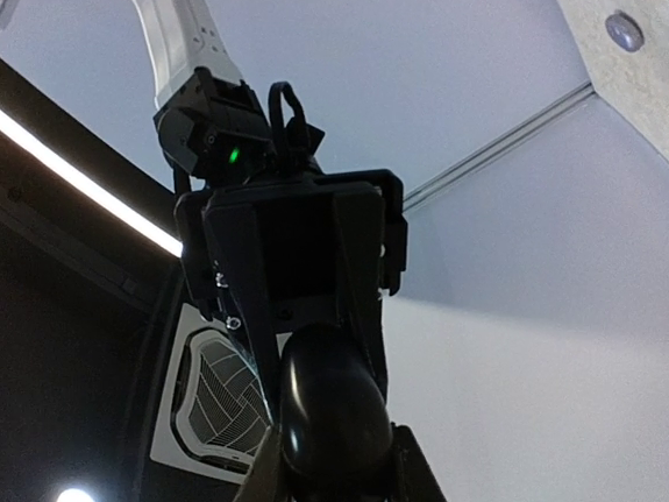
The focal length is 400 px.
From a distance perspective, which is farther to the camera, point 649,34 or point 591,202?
point 591,202

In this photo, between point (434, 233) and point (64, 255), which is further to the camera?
point (64, 255)

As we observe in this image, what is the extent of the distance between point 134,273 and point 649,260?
2.35 meters

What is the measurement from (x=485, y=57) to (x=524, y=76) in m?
0.10

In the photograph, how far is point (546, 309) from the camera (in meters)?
0.58

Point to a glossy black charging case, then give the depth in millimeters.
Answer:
(333, 415), 79 millimeters

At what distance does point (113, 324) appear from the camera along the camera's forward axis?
2.00 m

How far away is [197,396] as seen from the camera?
1931 mm

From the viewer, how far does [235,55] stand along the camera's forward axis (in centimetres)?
69.1

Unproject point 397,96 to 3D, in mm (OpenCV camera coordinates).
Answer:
(129, -318, 768)

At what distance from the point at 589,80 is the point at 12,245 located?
92.98 inches

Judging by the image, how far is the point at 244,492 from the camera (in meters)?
0.07

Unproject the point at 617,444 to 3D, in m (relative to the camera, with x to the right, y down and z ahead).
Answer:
(0.377, 0.262, 0.395)

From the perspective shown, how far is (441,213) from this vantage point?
0.88 meters

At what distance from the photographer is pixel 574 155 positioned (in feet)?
2.26

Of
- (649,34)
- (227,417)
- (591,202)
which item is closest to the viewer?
(649,34)

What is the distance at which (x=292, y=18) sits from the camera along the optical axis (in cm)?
64.3

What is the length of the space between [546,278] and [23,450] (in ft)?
6.47
